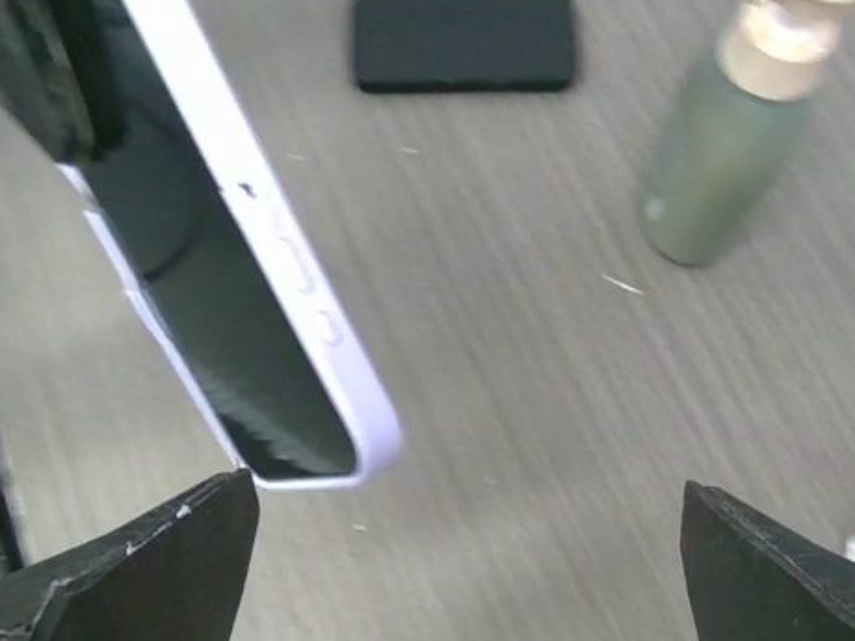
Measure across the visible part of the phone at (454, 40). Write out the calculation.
Real size ~ 14.5 cm
Opposite edges: (354, 40), (575, 40)
Size in pixels = 575 - 354 = 221 px
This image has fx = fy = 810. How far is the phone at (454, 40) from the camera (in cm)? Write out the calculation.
Depth = focal length * real size / size in pixels = 810 * 14.5 / 221 = 53.1 cm
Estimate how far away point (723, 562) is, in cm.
12.3
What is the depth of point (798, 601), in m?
0.095
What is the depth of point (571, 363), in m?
0.480
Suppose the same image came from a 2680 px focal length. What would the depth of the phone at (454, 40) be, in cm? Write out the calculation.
Depth = focal length * real size / size in pixels = 2680 * 14.5 / 221 = 175.8 cm
